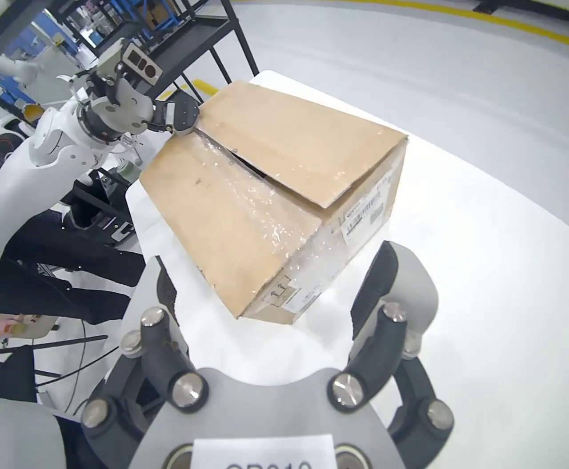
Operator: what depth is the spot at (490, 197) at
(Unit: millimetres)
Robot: 297 mm.
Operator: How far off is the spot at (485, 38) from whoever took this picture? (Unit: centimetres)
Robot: 120.0 cm.
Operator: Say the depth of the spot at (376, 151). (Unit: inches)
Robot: 8.0 in.
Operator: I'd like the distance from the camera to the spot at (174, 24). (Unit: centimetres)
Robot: 305.6 cm.
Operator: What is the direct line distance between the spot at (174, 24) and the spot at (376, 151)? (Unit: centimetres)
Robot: 463.5 cm.
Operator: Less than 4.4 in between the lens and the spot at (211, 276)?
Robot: No.
